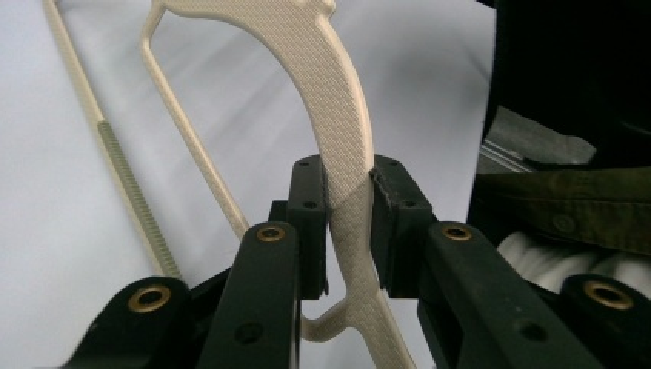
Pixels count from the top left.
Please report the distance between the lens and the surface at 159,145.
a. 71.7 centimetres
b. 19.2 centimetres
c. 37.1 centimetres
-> b
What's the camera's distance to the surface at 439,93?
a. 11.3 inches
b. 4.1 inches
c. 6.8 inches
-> a
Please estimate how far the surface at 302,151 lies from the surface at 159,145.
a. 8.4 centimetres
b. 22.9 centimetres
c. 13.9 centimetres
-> a
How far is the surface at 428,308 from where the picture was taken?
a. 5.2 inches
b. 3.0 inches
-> b
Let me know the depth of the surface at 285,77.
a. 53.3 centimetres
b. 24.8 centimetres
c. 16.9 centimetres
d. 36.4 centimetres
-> b
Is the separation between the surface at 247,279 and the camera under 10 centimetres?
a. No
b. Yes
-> b
